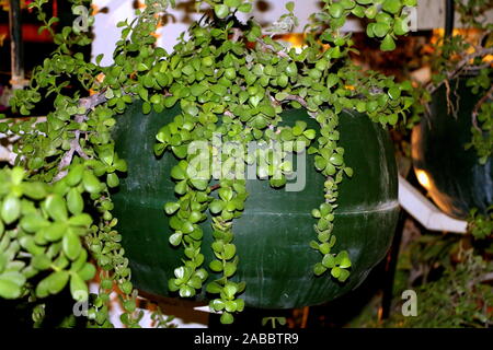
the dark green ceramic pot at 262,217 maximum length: 300 mm
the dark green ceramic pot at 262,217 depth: 980 mm
